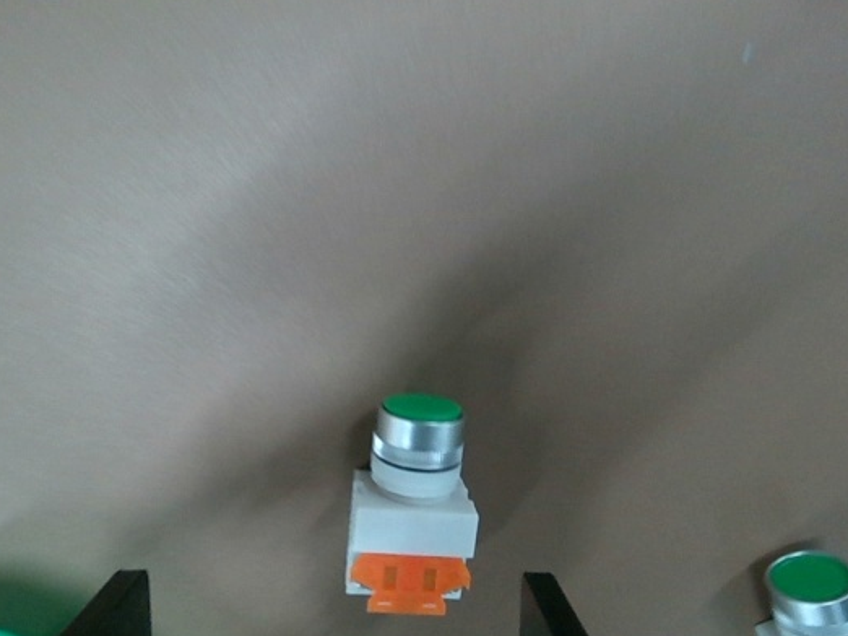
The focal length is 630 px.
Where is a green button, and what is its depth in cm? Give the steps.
Position in the image: (424, 407)
Edges: (383, 404), (461, 410)
Size in the image = √((461 - 383)² + (410 - 404)²) = 78 px
Physical size ≈ 2.4 cm
Depth = focal length · physical size / size in the image = 630 · 2.4 / 78 = 19.4 cm
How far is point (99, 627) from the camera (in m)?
0.123
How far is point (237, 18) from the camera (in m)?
0.174
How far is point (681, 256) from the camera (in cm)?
20.0
